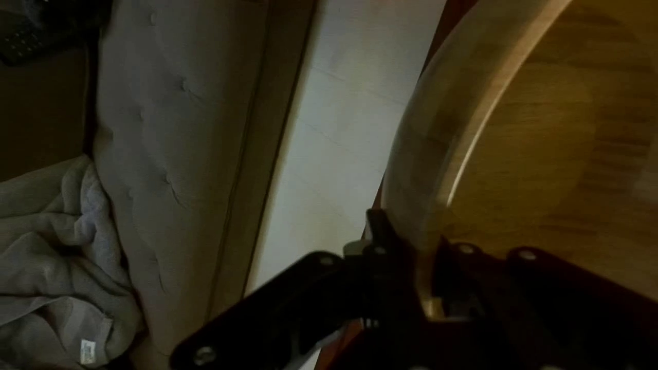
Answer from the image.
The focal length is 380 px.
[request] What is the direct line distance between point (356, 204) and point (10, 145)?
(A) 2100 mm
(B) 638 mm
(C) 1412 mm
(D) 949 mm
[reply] B
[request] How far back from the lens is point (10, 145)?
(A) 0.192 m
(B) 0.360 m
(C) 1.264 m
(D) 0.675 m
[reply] D
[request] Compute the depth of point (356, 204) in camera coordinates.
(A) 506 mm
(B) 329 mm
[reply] A
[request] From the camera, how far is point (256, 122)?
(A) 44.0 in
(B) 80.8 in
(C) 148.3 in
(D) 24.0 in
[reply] D
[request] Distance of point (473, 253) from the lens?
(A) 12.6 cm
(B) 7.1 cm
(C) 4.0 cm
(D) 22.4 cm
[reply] A
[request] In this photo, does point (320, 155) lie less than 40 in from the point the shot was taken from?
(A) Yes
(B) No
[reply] A
